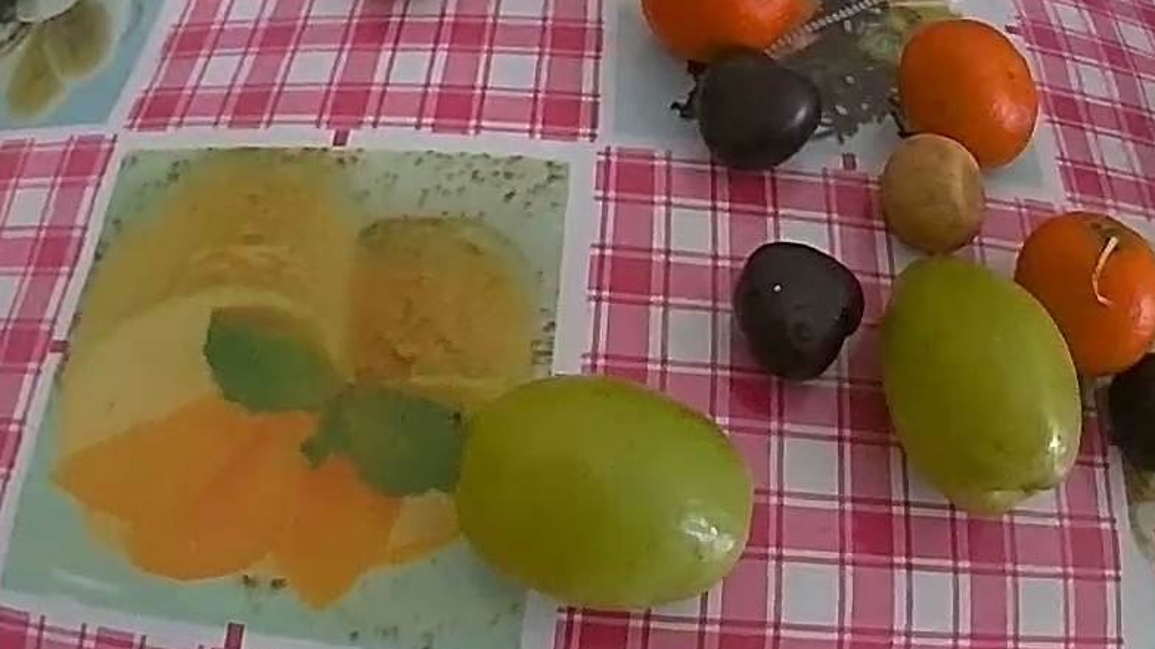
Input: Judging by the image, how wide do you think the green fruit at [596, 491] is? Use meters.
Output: I'd put it at 0.05 m.
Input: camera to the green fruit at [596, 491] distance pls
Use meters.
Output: I'd say 0.14 m.
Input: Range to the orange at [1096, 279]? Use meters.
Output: Somewhere near 0.14 m.
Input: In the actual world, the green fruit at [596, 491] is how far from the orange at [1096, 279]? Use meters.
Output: Close to 0.11 m.
